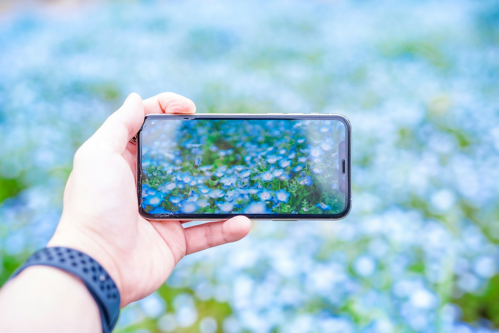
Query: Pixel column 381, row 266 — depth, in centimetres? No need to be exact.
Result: 30 centimetres.
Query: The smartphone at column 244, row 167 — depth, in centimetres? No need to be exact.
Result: 24 centimetres.
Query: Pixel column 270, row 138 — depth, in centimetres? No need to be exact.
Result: 24 centimetres.
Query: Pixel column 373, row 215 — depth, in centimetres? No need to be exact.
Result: 32 centimetres.
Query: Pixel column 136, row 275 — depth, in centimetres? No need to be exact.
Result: 21 centimetres.
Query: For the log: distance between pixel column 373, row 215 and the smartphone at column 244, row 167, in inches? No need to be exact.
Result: 6 inches.
